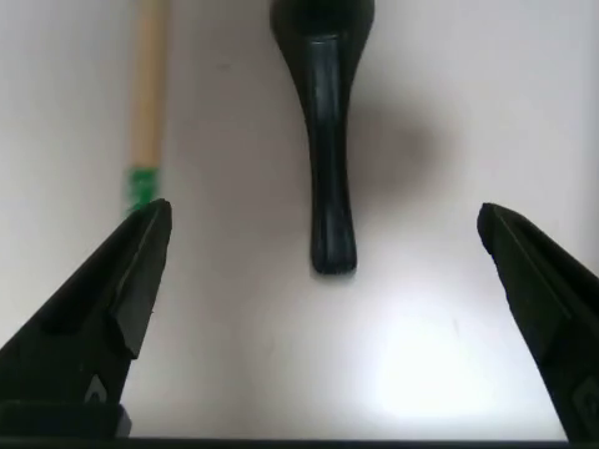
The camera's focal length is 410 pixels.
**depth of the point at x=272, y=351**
That's 22 cm.

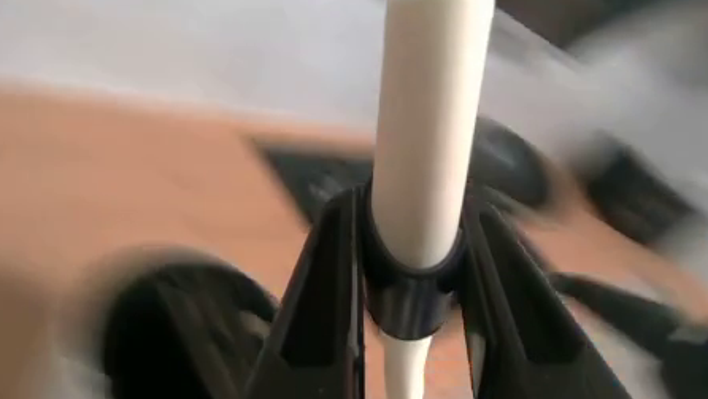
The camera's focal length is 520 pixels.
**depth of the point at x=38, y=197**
That's 55 cm.

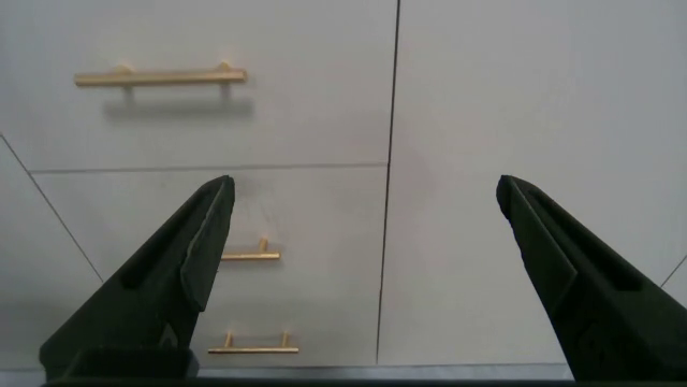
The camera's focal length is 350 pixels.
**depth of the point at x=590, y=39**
That's 29 cm.

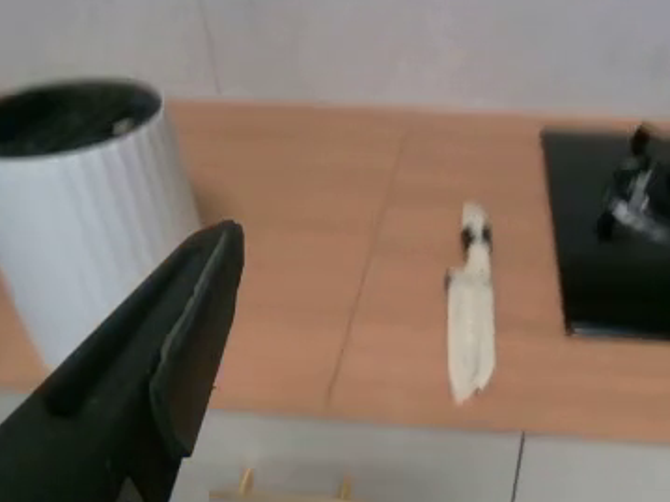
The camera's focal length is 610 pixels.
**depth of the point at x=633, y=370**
That's 48 cm.

